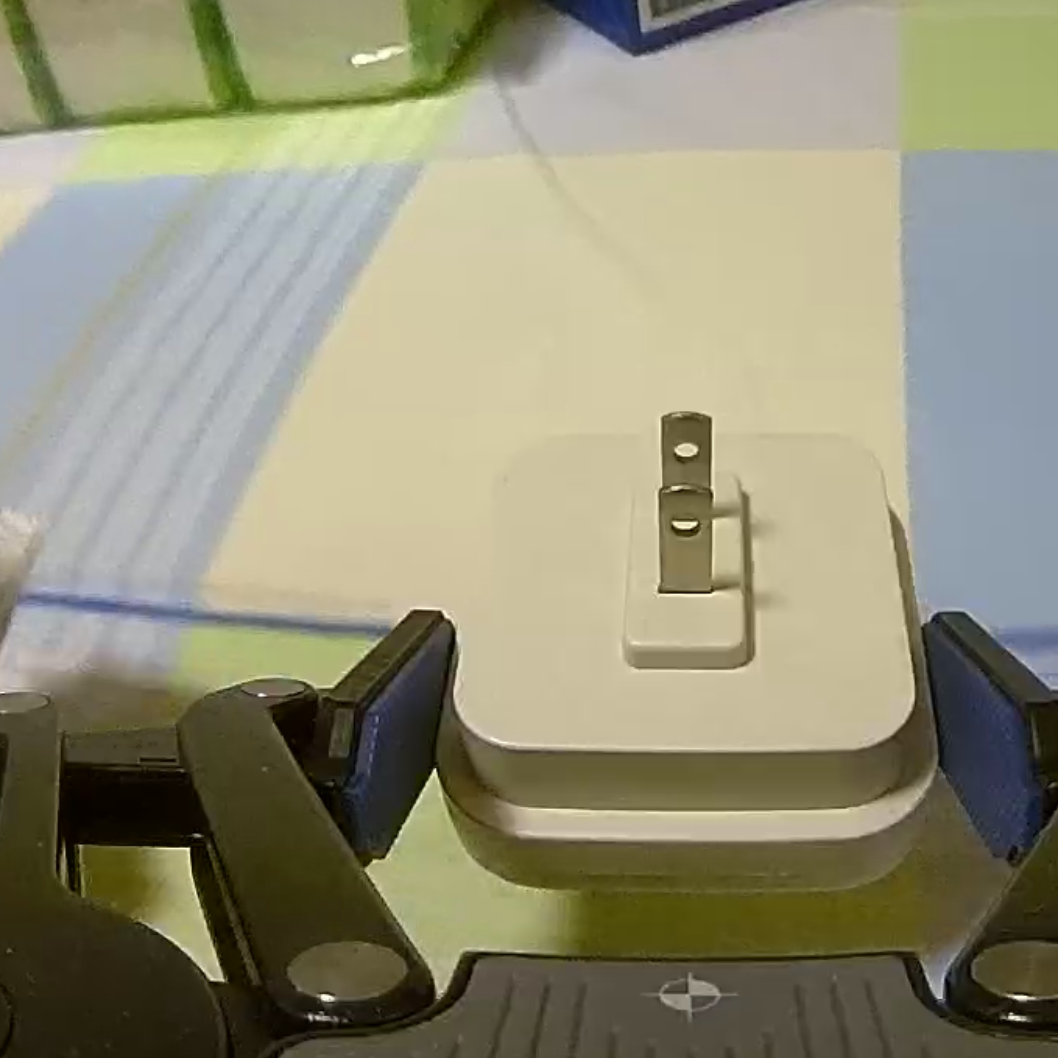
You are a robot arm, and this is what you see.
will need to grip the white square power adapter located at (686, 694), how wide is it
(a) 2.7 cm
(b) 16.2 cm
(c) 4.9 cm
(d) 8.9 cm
c
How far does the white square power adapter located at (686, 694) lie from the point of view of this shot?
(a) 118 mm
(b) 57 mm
a
